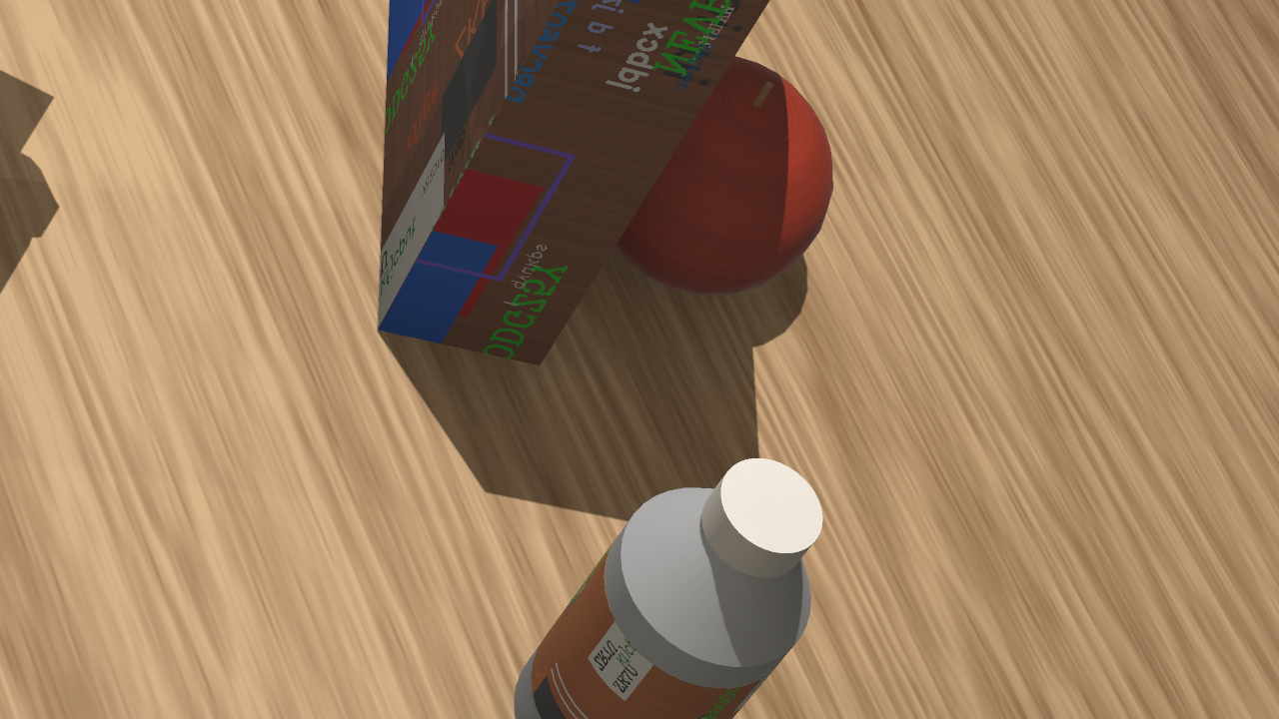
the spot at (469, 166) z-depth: 87.7 cm.
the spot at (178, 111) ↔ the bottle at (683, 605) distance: 26.8 cm.
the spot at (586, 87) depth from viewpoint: 85.1 cm.
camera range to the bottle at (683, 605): 80.5 cm.
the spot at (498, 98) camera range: 86.1 cm.
